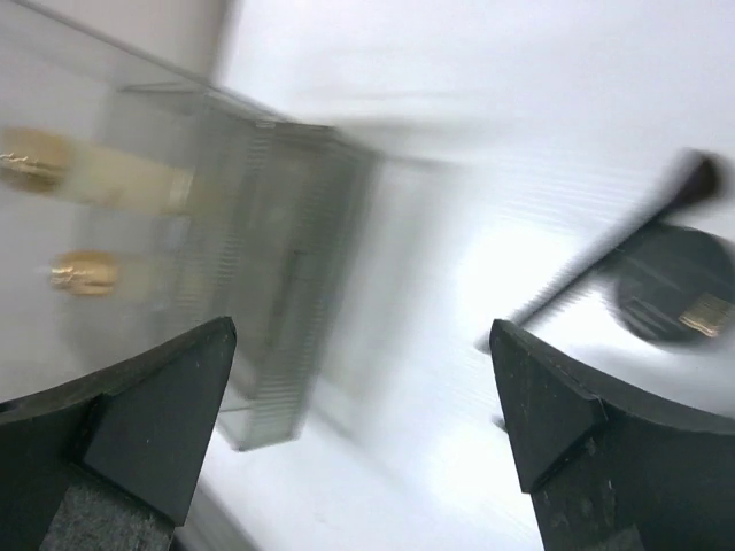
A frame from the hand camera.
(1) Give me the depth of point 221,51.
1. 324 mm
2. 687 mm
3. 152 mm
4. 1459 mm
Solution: 2. 687 mm
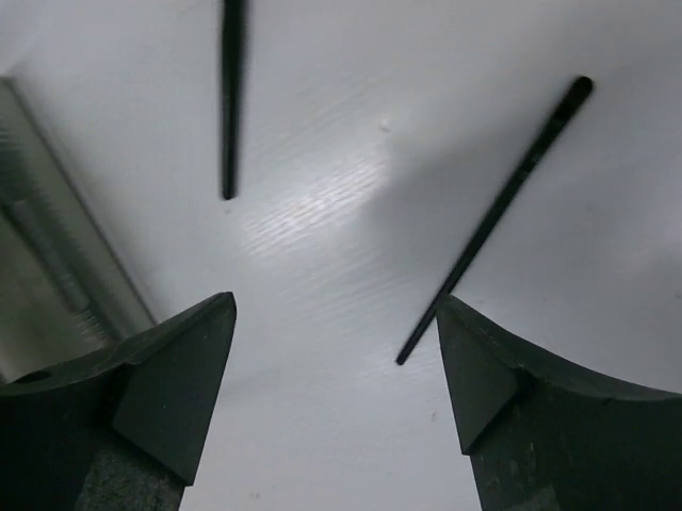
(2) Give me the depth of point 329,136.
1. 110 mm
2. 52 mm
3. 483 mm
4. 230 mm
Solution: 4. 230 mm
